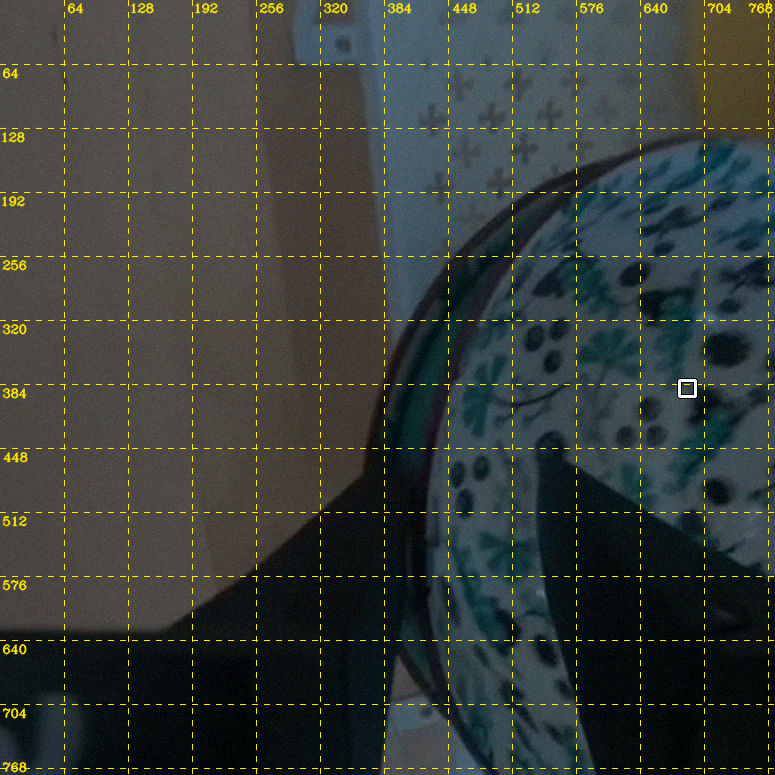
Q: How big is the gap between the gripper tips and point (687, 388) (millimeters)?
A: Something like 79 millimeters.
